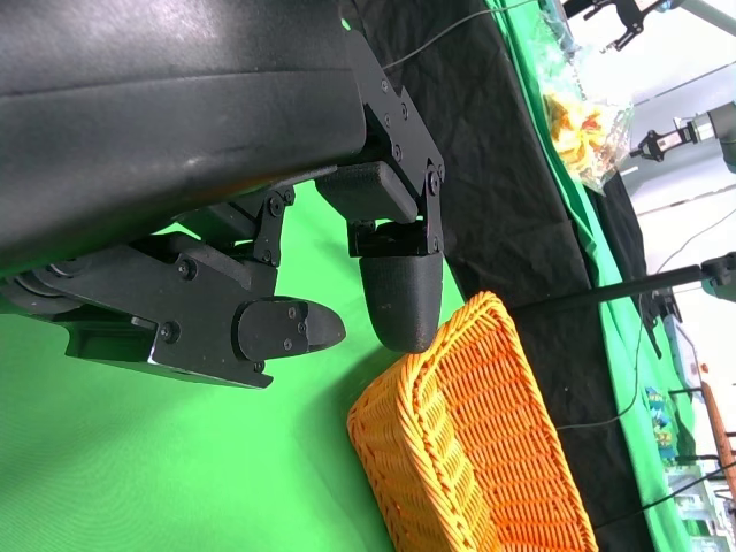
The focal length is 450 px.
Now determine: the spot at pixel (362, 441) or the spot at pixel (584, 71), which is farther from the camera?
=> The spot at pixel (584, 71)
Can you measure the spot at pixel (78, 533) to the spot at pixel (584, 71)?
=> 80.6 centimetres
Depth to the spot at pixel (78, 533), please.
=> 19.0 centimetres
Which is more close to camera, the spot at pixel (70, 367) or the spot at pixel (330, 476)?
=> The spot at pixel (70, 367)
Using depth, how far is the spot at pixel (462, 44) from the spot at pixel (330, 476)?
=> 65.9 centimetres
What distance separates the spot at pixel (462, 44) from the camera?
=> 70.3 centimetres
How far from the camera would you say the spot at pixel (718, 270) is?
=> 62.3 centimetres
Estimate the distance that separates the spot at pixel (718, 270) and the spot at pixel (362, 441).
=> 58.7 centimetres
